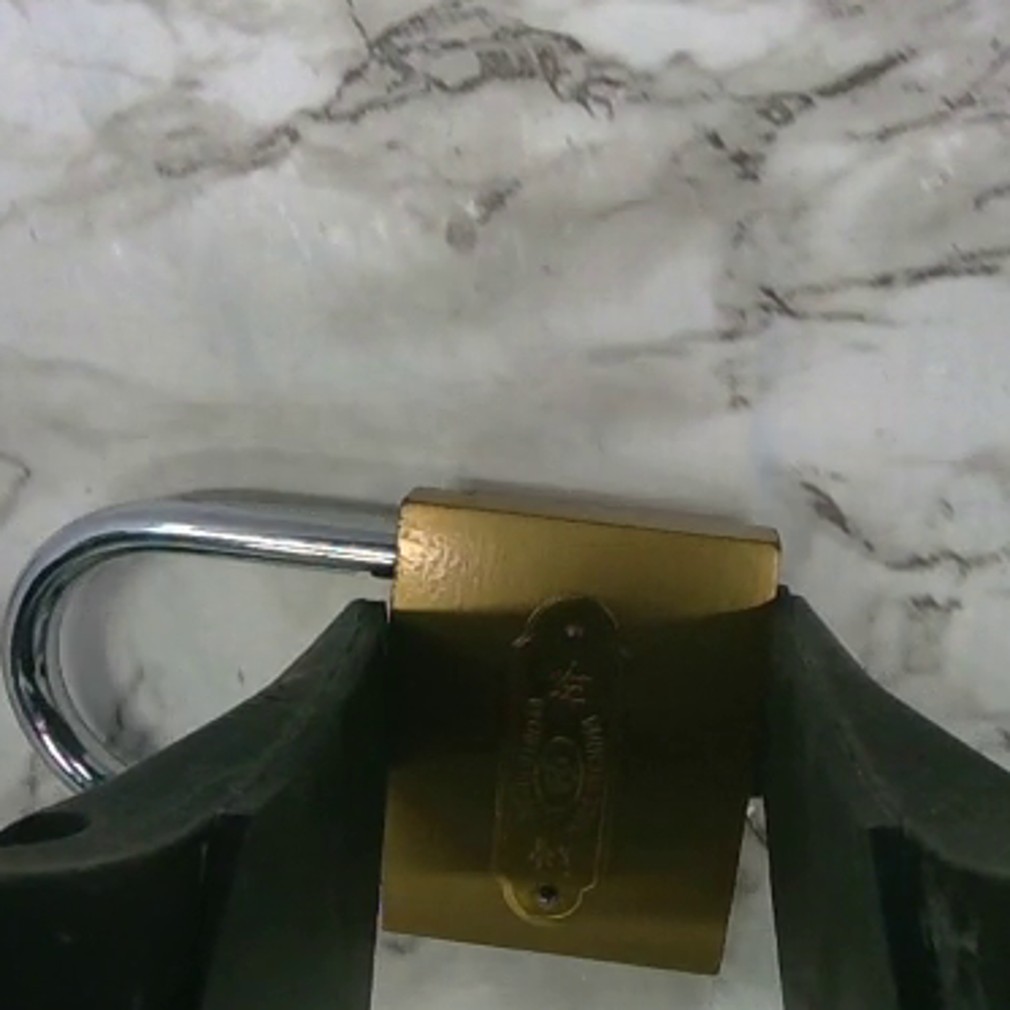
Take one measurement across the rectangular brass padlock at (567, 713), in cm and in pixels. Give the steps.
Real size ≈ 6.3 cm
Opposite edges: (537, 949), (594, 505)
Size in pixels = √((594 − 537)² + (949 − 505)²) = 448 px
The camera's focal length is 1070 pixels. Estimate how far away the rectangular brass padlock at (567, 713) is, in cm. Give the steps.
Depth = focal length × real size / size in pixels = 1070 × 6.3 / 448 = 15.0 cm
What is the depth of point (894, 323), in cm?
14.7
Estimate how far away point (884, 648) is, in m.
0.16
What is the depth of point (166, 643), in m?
0.17
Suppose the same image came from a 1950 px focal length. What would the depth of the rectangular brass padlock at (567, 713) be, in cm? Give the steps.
Depth = focal length × real size / size in pixels = 1950 × 6.3 / 448 = 27.4 cm
